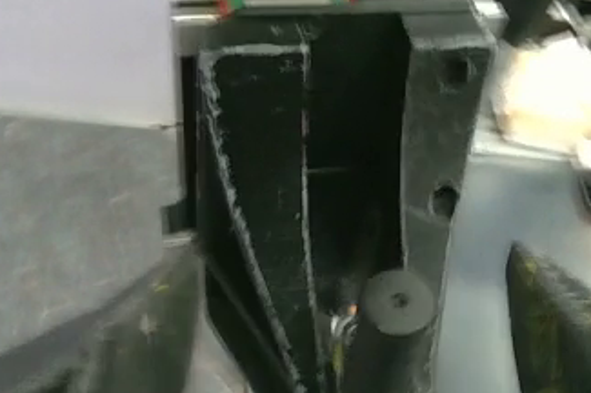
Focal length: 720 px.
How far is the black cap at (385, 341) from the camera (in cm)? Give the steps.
True size ≈ 1.4 cm
Endpoints: (351, 331), (419, 352)
Apparent size = √((419 − 351)² + (352 − 331)²) = 71 px
Depth = focal length × true size / apparent size = 720 × 1.4 / 71 = 14.2 cm
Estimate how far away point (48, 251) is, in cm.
65.2
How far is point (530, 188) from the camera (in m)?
0.902
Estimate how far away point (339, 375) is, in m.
0.160
